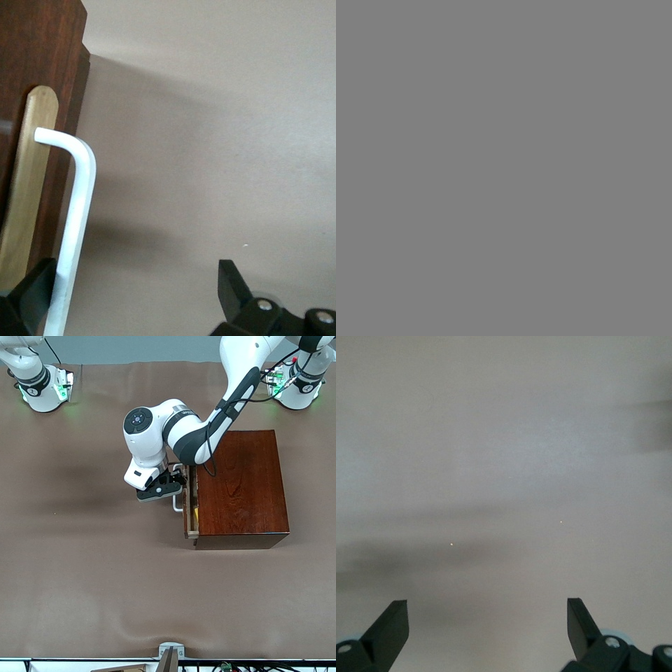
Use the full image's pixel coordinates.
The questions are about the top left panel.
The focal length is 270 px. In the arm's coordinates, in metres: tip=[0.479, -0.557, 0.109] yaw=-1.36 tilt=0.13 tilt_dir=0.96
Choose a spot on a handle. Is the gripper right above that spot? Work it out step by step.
Handle: pixel (81, 203)
Where the gripper would land: (155, 231)
Gap right in the picture ~ -0.024 m
Gap up in the picture ~ 0.047 m
Picture right, in the arm's axes = (cos(yaw), sin(yaw)) = (cos(-1.36), sin(-1.36)) = (0.209, -0.978)
Picture up, in the arm's axes = (-sin(yaw), cos(yaw)) = (0.978, 0.209)
Move = gap right * picture right + gap up * picture up = -0.024 * (0.209, -0.978) + 0.047 * (0.978, 0.209) = (0.041, 0.033) m
Goal = tip + move = (0.479, -0.557) + (0.041, 0.033) = (0.520, -0.524) m
Distance to move = sqrt(0.041**2 + 0.033**2) = 0.053 m
Lined up (within 0.02 m)? 0.053 >= 0.02, so no
